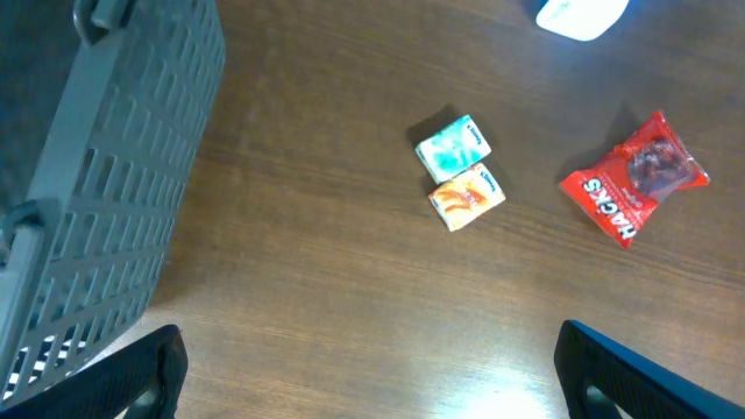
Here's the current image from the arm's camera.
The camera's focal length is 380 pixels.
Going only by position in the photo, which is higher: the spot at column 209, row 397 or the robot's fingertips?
the robot's fingertips
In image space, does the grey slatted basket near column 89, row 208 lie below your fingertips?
no
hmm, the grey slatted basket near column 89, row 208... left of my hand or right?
left
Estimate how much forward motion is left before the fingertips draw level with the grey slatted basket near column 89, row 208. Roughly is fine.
13 centimeters
